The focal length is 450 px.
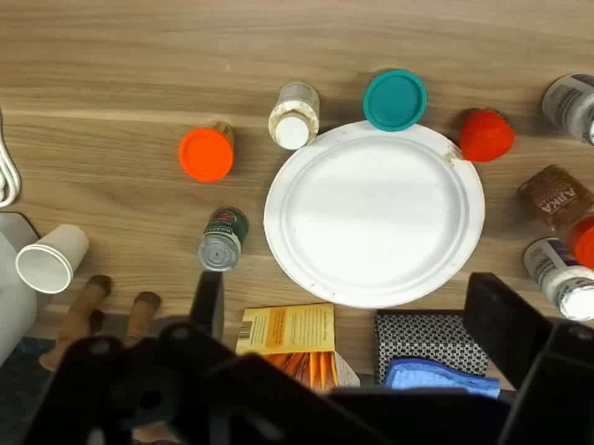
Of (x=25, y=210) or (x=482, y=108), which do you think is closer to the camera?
(x=482, y=108)

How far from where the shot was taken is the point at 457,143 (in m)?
0.45

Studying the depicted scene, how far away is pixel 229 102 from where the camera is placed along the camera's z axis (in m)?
0.45

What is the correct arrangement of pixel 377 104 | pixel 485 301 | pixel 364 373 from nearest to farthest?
1. pixel 485 301
2. pixel 377 104
3. pixel 364 373

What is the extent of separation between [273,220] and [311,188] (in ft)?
0.17

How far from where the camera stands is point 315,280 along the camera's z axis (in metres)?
0.52

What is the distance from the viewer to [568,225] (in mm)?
391

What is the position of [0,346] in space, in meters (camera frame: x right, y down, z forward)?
(-0.320, 0.134, 0.465)

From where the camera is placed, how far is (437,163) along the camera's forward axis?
0.46m

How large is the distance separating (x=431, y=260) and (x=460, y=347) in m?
0.10

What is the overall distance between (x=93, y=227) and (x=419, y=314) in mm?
397

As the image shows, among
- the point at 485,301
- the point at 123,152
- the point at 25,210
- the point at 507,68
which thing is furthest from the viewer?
the point at 25,210

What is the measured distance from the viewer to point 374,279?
525 mm

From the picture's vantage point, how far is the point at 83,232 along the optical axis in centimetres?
52.9

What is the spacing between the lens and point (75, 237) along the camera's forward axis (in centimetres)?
51.2

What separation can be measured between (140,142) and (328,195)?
207 mm

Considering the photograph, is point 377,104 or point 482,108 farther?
point 482,108

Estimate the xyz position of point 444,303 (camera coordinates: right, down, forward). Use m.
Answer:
(0.170, 0.094, 0.541)

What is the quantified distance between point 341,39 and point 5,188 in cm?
41.3

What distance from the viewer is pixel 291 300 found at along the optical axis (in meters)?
0.56

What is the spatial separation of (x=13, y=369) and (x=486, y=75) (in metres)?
0.84

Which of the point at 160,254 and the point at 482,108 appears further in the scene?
the point at 160,254

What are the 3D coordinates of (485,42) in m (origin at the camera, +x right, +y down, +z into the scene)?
(0.162, -0.157, 0.410)
